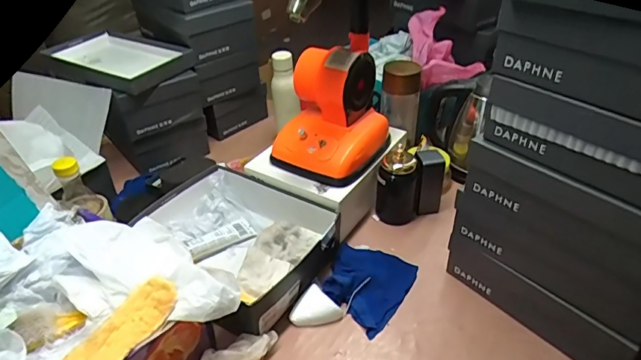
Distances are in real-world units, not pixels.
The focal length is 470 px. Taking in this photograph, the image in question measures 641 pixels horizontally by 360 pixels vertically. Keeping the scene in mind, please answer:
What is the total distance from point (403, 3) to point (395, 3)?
28 mm

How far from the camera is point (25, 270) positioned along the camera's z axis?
0.625 metres

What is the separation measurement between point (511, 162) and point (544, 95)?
0.343ft

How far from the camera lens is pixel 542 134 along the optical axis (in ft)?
1.947

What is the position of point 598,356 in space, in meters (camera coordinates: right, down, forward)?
(0.389, 0.248, 0.657)

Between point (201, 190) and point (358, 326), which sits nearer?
point (358, 326)

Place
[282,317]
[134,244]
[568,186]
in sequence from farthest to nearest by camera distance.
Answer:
[282,317], [134,244], [568,186]

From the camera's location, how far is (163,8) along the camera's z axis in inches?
40.77

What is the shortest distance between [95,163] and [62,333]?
16.51 inches

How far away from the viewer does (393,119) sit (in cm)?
106.8

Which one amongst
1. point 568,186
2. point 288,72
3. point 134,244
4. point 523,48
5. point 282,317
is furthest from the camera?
point 288,72

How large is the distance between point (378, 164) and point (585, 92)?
414mm

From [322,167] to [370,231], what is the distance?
6.53 inches

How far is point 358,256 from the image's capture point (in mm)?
858

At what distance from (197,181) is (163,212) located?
8.7cm

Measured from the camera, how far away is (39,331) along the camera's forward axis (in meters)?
0.581

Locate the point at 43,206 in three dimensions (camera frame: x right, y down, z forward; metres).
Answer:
(-0.432, 0.041, 0.732)

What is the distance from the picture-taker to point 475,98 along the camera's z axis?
3.241 ft

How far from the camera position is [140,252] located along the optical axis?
650mm

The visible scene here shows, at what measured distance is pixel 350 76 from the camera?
0.833 metres

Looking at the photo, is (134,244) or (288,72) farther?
(288,72)

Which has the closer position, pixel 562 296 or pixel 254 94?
pixel 562 296

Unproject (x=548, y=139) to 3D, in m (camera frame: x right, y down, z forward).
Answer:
(0.288, -0.051, 0.590)
